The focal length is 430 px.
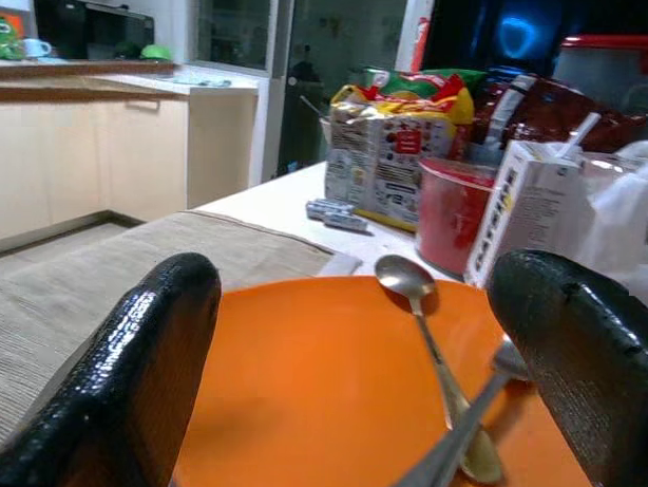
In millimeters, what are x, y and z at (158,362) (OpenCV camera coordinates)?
(-26, 19, 67)

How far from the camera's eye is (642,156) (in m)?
0.298

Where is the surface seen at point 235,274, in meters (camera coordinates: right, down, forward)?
(-0.066, 0.023, 0.318)

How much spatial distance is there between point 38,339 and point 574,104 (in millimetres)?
475

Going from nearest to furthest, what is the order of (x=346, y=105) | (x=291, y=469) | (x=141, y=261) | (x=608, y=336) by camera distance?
(x=608, y=336) → (x=291, y=469) → (x=141, y=261) → (x=346, y=105)

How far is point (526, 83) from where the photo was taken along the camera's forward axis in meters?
0.433

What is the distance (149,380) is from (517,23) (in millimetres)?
631

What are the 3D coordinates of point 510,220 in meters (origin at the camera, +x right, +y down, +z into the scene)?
(0.127, -0.016, 0.288)

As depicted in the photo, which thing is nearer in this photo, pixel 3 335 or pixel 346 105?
pixel 3 335

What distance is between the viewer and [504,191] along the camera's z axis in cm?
30.3

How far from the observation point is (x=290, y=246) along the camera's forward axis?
0.379m

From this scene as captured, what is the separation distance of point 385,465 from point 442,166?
277 millimetres

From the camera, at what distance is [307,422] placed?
18.7cm

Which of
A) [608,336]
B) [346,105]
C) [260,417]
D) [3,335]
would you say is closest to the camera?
[608,336]

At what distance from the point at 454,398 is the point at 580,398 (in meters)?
0.147

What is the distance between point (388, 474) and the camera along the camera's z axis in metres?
0.169

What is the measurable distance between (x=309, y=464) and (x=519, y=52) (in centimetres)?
57.1

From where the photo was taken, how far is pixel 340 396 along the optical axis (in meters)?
0.205

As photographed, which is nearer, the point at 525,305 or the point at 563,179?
the point at 525,305

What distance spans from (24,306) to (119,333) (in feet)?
0.746

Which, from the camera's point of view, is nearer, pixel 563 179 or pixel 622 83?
pixel 563 179

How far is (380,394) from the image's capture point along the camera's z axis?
20.9 cm

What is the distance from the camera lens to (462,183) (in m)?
0.344
